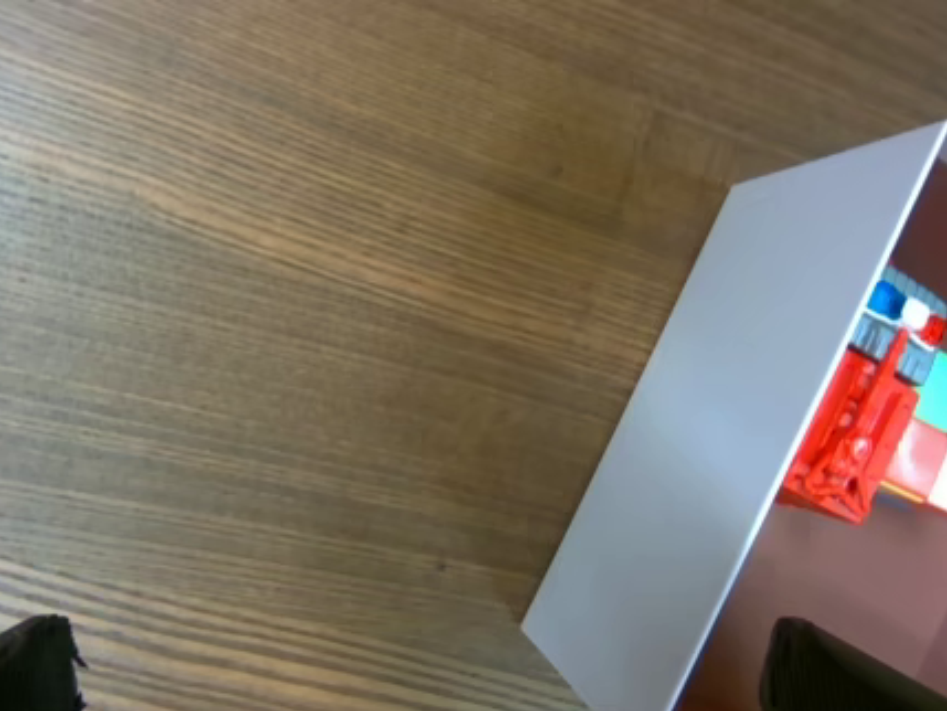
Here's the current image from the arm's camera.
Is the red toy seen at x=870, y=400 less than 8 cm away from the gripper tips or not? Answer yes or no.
no
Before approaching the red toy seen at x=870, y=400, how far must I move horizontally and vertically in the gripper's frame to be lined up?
13.5 cm to the right, then 2.2 cm down
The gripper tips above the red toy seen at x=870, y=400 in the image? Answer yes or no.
no
